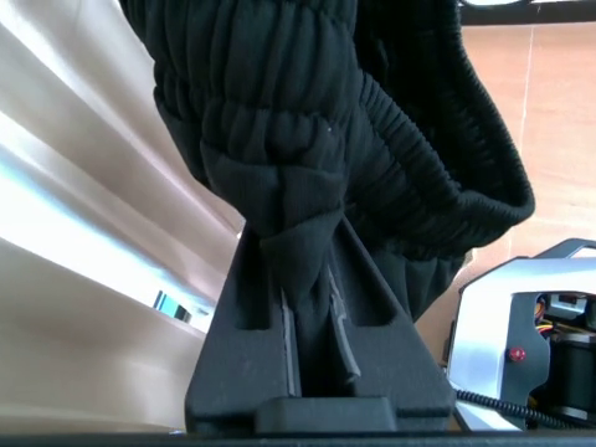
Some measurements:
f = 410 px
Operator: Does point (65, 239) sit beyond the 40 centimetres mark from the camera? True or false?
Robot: True
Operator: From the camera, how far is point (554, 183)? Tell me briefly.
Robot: Somewhere near 130.4 centimetres.
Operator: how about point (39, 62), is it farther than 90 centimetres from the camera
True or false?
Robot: False
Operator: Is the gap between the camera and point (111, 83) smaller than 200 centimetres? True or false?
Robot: True
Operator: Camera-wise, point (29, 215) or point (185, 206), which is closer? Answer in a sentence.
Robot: Point (29, 215) is closer to the camera.
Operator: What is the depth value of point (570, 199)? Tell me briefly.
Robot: Estimated at 127.3 centimetres.
